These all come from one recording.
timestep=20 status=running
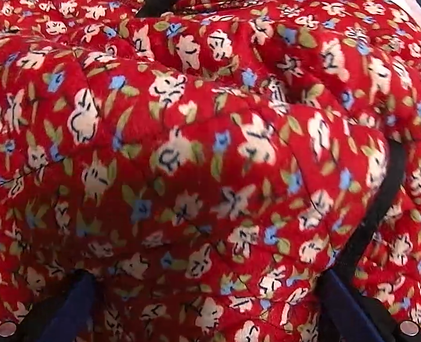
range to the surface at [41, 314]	68 mm
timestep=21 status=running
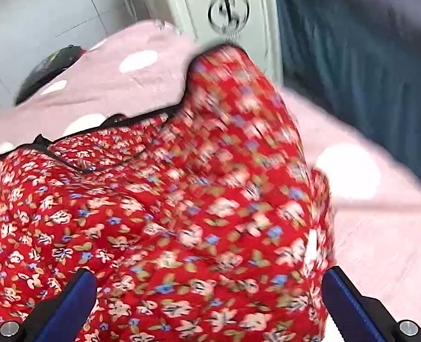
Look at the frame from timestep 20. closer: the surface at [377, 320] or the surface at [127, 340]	the surface at [377, 320]
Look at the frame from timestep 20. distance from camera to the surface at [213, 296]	91 mm
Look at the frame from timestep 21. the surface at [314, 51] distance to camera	1122 mm
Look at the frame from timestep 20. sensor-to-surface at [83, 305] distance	87 mm
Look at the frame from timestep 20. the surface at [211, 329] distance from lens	89 mm
